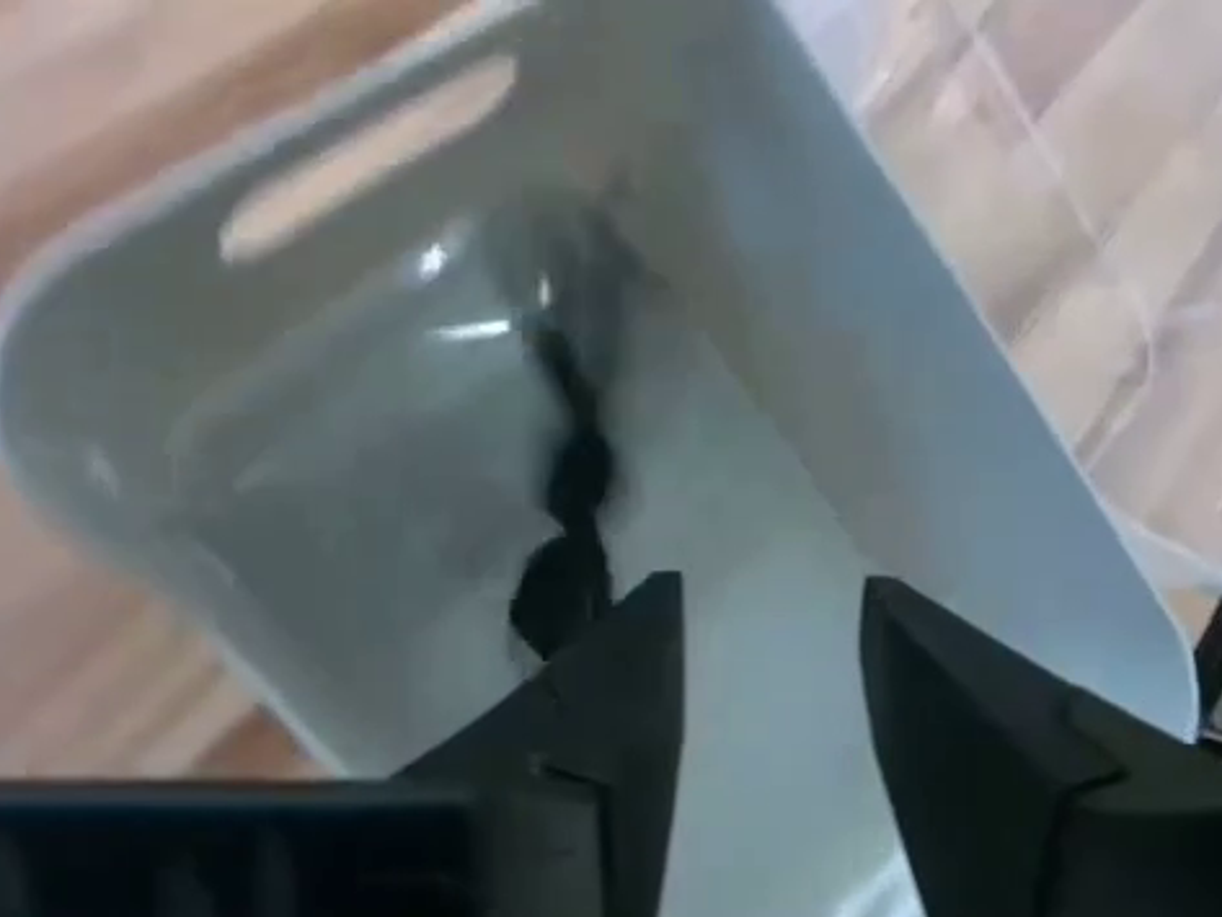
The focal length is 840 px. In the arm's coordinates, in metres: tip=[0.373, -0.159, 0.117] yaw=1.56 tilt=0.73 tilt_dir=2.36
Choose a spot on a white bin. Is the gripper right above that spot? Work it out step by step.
White bin: pixel (269, 424)
Spot straight below the gripper: (509, 611)
Error right in the picture ~ -0.052 m
Error up in the picture ~ 0.039 m
Picture right, in the arm's axes = (cos(yaw), sin(yaw)) = (cos(1.56), sin(1.56)) = (0.011, 1.000)
Picture up, in the arm's axes = (-sin(yaw), cos(yaw)) = (-1.000, 0.011)
Move = error right * picture right + error up * picture up = -0.052 * (0.011, 1.000) + 0.039 * (-1.000, 0.011) = (-0.040, -0.052) m
Target = tip + move = (0.373, -0.159) + (-0.040, -0.052) = (0.333, -0.211) m
Length of the move = sqrt((-0.040)**2 + (-0.052)**2) = 0.066 m
Lined up (within 0.02 m)? 0.066 >= 0.02, so no
